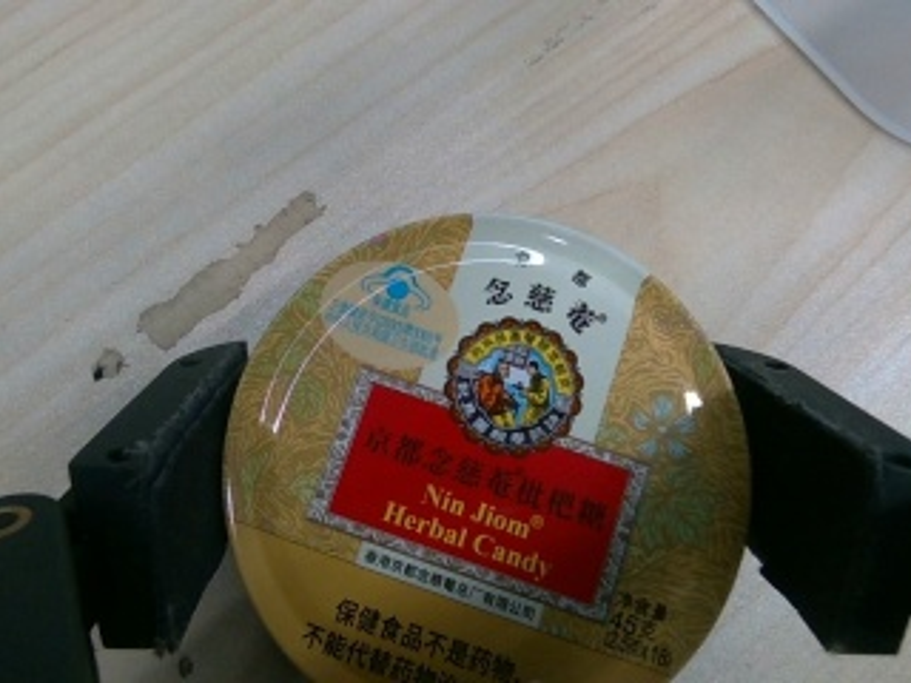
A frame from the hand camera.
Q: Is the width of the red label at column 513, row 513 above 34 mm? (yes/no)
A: No.
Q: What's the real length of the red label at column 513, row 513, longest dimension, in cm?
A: 3.6
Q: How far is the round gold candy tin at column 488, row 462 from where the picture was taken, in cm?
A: 8.1
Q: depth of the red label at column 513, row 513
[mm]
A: 80
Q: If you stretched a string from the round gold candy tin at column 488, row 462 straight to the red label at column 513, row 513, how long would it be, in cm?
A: 0.7
